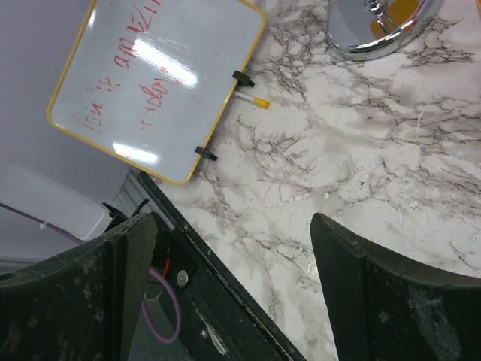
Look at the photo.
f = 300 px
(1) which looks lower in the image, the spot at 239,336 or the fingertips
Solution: The spot at 239,336 is lower in the image.
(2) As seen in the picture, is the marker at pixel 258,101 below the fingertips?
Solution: No.
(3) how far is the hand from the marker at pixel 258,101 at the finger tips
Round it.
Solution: The marker at pixel 258,101 is 39 cm away.
